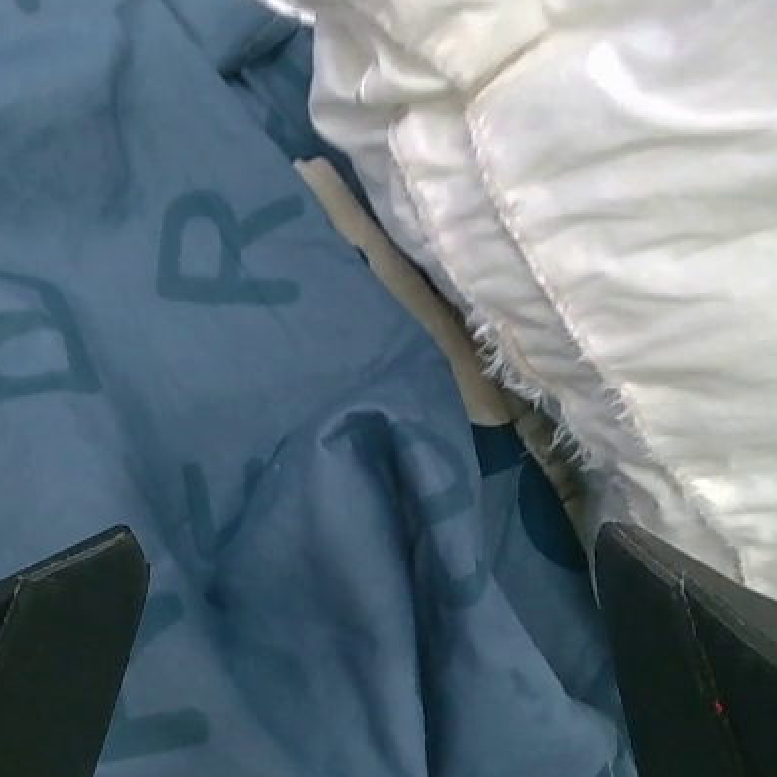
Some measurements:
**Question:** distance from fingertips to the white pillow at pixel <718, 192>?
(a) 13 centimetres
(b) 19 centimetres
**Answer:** a

